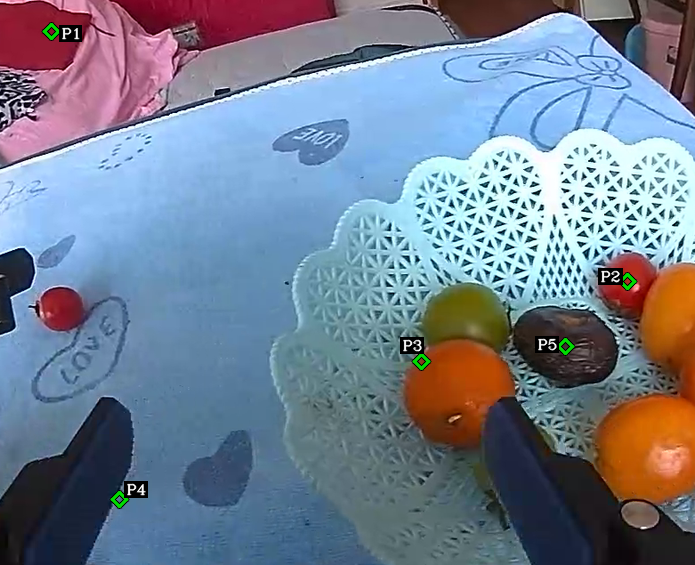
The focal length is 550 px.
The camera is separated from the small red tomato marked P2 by 21.3 cm.
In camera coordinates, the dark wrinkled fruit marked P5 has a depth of 18.9 cm.
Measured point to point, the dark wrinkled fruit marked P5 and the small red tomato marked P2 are 5.3 cm apart.
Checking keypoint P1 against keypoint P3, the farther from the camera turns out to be keypoint P1.
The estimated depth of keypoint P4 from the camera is 21.4 cm.
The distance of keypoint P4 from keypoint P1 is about 192.4 cm.
